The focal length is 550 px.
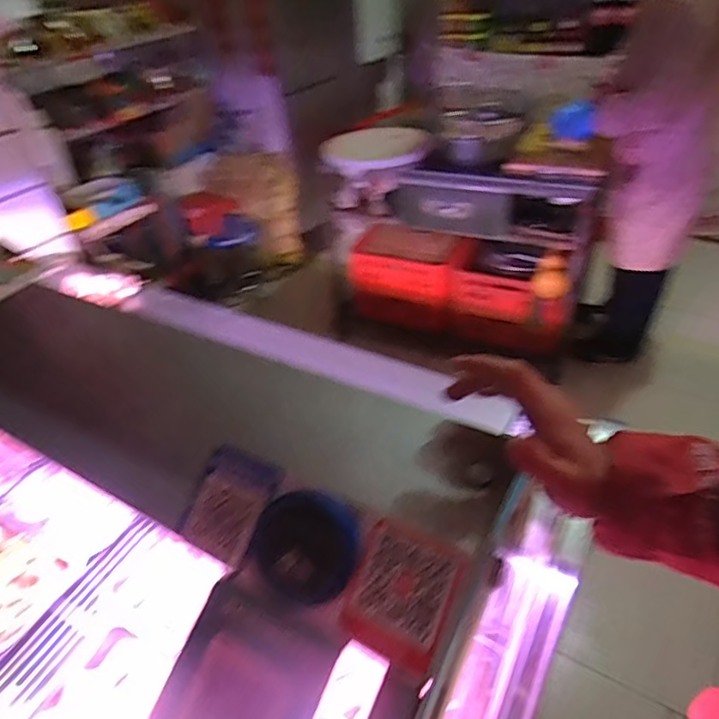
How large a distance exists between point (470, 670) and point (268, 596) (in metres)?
0.624

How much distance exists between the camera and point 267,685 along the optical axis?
0.396 metres

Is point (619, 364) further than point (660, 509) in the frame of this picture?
Yes

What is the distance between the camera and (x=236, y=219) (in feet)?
8.825

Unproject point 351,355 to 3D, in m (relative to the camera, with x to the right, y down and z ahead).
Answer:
(-0.017, -0.008, 1.109)

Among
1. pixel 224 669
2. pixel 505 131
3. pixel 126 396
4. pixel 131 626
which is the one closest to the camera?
pixel 224 669

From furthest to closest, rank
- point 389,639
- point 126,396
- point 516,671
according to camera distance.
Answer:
point 516,671 → point 126,396 → point 389,639

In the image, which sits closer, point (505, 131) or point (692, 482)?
point (692, 482)

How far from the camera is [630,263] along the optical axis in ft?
6.558

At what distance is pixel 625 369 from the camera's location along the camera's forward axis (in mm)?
2233

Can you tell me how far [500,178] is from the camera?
1.842 meters

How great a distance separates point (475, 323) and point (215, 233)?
1.303 meters

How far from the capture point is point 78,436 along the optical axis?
574 mm

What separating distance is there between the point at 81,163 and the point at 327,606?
8.126 ft

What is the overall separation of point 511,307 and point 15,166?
1.617 m

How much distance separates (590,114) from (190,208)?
168.3 cm

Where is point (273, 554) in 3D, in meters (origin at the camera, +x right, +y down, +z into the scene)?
(-0.062, 0.140, 0.395)

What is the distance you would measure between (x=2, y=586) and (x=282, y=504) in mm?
969

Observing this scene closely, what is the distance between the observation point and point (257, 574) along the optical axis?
402mm

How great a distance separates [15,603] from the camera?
3.390ft

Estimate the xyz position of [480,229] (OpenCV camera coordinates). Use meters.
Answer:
(0.427, -0.457, 1.936)

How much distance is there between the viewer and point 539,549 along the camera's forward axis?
70.4cm
